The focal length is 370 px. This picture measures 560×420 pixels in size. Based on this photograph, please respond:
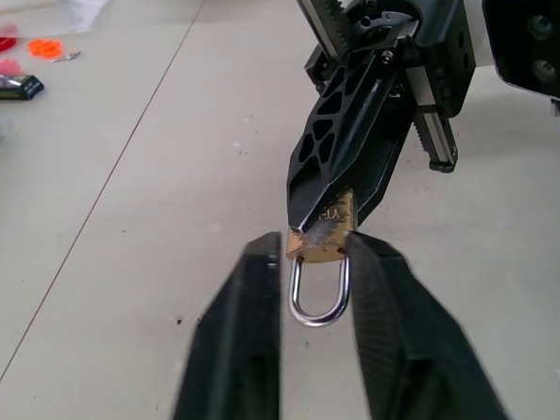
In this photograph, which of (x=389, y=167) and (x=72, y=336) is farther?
(x=72, y=336)

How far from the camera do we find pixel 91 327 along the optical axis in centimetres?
21.2

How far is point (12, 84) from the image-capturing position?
0.379 metres

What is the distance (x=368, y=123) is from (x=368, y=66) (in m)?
0.021

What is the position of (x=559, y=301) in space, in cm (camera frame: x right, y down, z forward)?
(15.2, 5.0, 20.1)

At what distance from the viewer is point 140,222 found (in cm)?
26.4

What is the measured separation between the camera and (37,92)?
1.281ft

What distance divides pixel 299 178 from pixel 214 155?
0.195 meters

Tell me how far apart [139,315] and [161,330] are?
0.018 metres

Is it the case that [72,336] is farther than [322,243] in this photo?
Yes

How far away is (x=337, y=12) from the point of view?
0.132 meters

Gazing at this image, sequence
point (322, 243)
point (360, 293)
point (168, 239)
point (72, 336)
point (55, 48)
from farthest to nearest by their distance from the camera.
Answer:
point (55, 48)
point (168, 239)
point (72, 336)
point (322, 243)
point (360, 293)

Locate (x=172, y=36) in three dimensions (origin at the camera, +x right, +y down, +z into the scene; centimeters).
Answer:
(-13.4, -21.7, 46.5)

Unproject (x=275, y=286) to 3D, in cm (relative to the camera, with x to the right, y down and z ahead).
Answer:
(-0.1, 1.5, 7.5)

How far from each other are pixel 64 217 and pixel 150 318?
11.7 centimetres

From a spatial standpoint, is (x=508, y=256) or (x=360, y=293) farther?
(x=508, y=256)

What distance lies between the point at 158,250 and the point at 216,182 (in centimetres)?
7.0

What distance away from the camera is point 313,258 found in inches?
4.52

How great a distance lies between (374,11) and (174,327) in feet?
0.599

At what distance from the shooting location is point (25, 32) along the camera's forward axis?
49.5 cm

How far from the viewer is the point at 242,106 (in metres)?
0.351

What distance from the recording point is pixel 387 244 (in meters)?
0.085

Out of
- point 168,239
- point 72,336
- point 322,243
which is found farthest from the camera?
point 168,239
